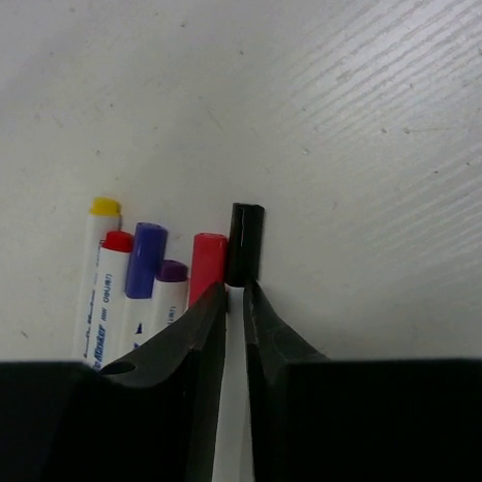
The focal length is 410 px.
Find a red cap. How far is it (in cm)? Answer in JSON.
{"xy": [210, 246], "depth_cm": 15.6}
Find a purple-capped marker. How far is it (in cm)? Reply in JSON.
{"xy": [171, 285], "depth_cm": 16.2}
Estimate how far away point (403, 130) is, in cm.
13.5
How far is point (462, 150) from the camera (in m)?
0.129
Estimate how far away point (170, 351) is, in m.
0.084
